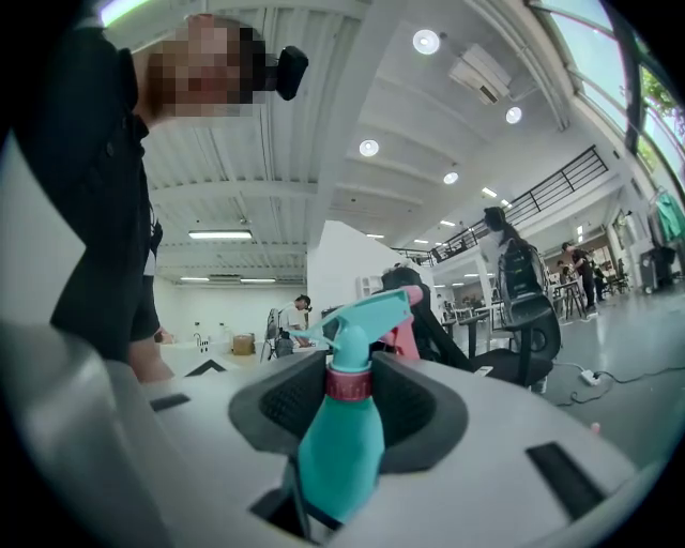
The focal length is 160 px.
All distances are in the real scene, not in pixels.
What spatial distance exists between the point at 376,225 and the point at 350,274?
4393 millimetres

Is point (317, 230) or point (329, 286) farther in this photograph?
point (329, 286)

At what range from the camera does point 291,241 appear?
361.4 cm

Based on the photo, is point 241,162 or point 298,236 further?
point 298,236

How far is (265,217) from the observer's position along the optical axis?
2.629 m

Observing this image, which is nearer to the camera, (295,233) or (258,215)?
(258,215)

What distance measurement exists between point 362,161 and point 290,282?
4.934 metres

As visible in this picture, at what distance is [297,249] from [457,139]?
232.80 inches

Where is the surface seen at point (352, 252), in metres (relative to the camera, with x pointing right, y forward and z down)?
(0.095, 4.340, -0.560)

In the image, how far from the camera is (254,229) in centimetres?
287.3

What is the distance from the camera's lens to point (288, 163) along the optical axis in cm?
165.2

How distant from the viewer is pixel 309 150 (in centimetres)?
152.7

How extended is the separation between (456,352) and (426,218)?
7222 mm

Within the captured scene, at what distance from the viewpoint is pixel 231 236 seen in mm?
2378

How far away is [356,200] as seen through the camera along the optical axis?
643.7 centimetres

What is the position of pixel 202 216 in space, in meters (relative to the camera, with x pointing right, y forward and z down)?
(-2.641, 2.238, -1.011)

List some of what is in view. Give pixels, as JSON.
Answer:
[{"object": "pink collar", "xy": [349, 383]}]

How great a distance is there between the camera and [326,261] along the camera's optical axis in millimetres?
3811
